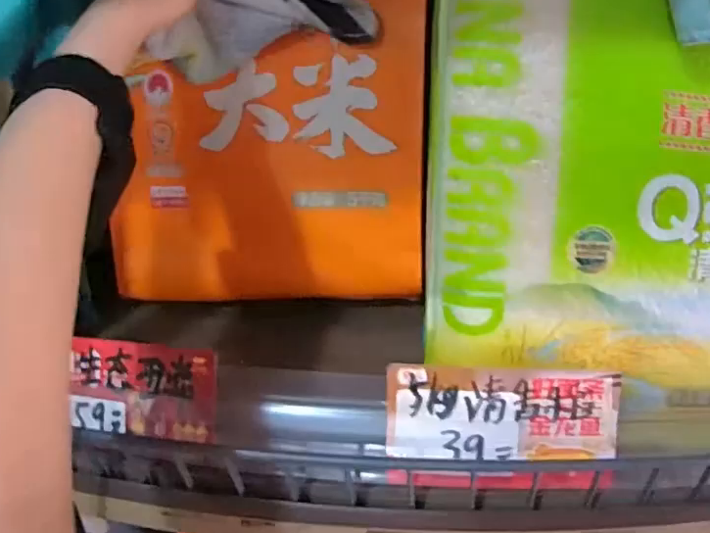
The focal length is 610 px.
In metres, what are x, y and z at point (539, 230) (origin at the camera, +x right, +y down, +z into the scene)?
(0.090, -0.018, 0.286)

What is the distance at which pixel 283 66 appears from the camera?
392 millimetres

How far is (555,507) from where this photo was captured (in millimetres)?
286

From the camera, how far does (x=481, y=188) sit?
28.7cm

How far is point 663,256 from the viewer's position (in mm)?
276

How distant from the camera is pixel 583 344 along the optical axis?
0.972ft

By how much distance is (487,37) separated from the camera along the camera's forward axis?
26.8 cm

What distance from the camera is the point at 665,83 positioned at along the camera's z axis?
0.251m

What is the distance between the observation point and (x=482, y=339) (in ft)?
1.010

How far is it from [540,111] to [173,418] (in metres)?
0.257

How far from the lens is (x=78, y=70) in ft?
0.803

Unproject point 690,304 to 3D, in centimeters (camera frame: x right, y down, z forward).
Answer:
(17.3, 2.0, 27.7)

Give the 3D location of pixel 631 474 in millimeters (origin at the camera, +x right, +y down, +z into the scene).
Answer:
(141, 110, 278)
